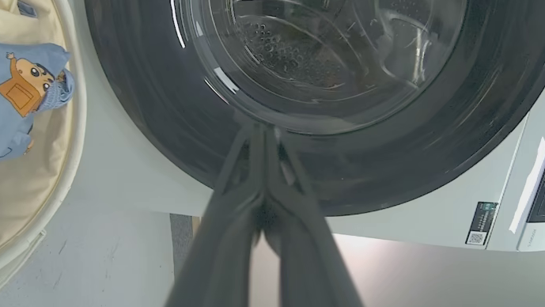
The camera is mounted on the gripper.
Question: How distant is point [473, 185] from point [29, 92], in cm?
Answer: around 47.5cm

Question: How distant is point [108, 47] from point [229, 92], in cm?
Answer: around 14.5cm

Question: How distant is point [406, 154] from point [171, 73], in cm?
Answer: around 28.2cm

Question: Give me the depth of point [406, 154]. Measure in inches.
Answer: around 17.4in

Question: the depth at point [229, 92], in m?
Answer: around 0.468m

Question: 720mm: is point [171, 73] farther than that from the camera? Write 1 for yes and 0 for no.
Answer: 0

